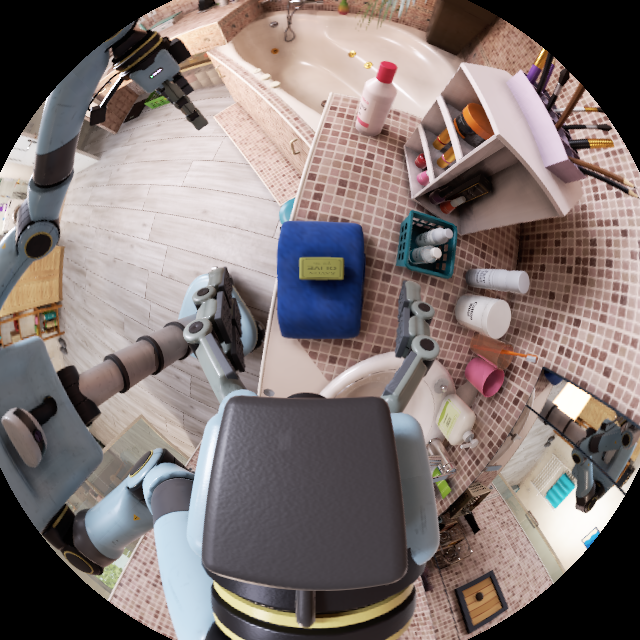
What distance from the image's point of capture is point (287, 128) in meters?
0.582

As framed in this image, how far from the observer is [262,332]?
1159 mm

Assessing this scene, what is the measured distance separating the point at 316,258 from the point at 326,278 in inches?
1.46

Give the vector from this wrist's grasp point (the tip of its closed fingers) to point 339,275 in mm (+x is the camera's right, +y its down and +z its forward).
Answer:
(34, -53, 200)

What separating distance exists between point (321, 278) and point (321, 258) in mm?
33

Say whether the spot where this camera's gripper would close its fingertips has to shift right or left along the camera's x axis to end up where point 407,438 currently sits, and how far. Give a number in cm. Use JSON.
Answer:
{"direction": "right", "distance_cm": 2.6}

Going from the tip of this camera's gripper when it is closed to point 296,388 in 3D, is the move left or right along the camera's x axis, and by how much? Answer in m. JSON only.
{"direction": "left", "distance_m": 0.053}

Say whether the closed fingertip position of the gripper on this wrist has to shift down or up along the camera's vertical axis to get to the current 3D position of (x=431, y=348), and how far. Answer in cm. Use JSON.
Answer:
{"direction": "down", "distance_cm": 3.4}

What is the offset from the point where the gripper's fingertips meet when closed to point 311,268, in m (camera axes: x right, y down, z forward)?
(-0.012, -0.064, 0.198)

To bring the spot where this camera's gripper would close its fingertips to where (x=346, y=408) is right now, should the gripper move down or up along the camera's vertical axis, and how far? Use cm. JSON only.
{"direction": "down", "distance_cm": 3.6}

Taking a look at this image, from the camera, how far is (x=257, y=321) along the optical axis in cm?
118.8

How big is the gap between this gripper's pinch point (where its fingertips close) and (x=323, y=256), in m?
0.240

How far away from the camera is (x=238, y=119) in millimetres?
891

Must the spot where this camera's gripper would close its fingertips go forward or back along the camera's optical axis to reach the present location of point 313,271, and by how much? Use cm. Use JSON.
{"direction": "forward", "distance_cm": 19.9}

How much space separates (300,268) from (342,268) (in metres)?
0.069

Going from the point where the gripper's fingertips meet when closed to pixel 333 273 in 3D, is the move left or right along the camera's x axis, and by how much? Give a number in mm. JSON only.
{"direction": "right", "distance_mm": 24}

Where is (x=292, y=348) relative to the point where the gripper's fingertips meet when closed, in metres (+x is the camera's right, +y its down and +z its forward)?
(-0.057, 0.082, 0.311)

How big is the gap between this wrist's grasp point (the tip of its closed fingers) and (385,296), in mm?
318

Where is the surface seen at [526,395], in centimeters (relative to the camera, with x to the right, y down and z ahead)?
(48.1, 17.6, 30.4)

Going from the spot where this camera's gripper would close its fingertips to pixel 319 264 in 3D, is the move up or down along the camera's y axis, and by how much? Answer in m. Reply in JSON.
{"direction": "up", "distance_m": 0.071}
